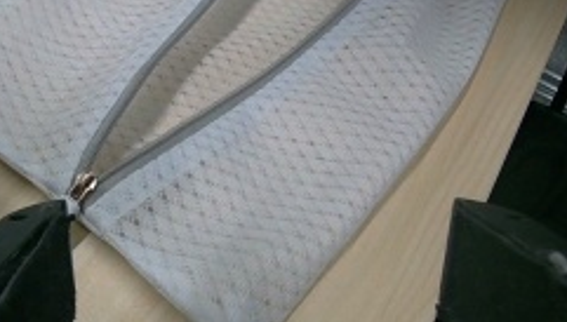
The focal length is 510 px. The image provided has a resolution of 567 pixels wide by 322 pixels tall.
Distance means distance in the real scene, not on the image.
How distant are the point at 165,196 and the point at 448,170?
117mm

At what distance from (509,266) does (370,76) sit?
0.160 metres

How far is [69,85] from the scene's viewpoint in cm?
20.0

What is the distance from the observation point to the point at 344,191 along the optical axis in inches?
8.03

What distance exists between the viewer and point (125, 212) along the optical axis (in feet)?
0.580

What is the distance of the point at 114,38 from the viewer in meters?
0.216

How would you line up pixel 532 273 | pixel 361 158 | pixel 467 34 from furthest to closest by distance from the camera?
pixel 467 34
pixel 361 158
pixel 532 273

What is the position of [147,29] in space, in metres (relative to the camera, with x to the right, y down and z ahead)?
(-0.060, -0.058, 0.223)

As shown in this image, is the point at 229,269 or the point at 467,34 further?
the point at 467,34

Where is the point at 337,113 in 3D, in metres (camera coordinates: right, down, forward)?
(0.021, -0.019, 0.217)

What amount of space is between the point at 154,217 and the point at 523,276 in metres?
0.128

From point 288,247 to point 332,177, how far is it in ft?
0.119

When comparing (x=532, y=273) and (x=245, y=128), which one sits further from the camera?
(x=245, y=128)

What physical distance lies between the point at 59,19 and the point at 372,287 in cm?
16.8

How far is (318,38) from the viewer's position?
239 mm

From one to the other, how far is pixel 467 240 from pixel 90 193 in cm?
13.0

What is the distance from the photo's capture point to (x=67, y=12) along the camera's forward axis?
0.713ft

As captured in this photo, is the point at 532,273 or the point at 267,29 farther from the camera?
the point at 267,29

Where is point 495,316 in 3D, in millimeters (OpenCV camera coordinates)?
(34, 25, 86)

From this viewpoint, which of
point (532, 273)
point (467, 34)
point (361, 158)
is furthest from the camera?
point (467, 34)

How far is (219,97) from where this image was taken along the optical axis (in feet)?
0.680

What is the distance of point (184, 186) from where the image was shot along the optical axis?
18.7cm

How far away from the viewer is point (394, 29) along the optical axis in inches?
10.00
